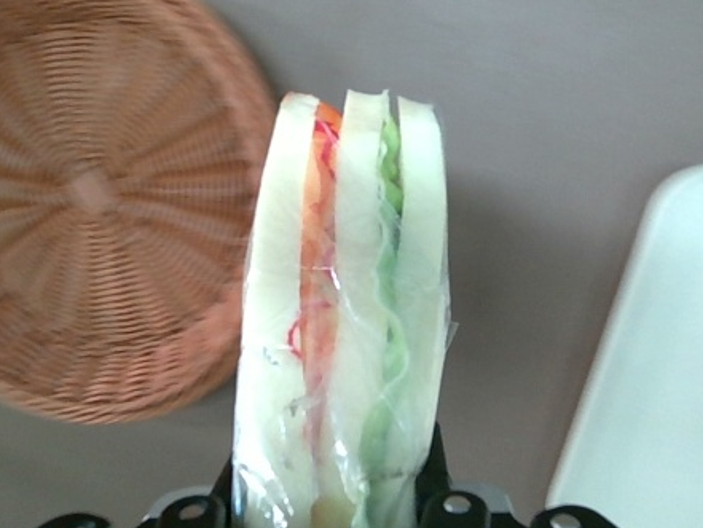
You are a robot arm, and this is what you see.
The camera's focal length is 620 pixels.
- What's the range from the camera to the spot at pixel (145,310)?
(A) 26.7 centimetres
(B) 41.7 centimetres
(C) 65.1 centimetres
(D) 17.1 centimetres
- B
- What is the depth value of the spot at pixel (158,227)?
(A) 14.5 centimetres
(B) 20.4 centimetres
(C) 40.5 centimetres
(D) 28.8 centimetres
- C
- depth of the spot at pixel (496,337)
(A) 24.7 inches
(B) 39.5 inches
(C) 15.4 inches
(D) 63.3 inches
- C
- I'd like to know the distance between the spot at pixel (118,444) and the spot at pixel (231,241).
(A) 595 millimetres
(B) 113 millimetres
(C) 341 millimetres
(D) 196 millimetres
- D
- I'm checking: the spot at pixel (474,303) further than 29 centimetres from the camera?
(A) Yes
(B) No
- A
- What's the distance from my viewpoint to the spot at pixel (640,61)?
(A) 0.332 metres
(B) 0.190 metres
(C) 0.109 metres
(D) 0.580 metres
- A
